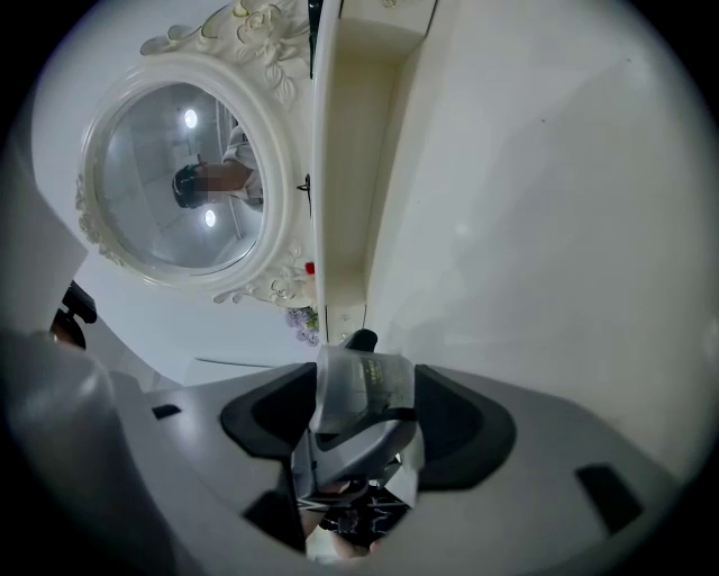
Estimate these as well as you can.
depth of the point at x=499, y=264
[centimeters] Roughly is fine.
6 cm
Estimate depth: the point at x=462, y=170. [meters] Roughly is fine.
0.08 m
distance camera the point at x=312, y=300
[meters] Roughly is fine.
0.45 m
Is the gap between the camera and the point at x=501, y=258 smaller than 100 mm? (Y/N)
Y
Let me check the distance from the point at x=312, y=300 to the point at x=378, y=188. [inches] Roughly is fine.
13 in
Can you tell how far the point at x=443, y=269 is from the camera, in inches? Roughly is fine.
4 in
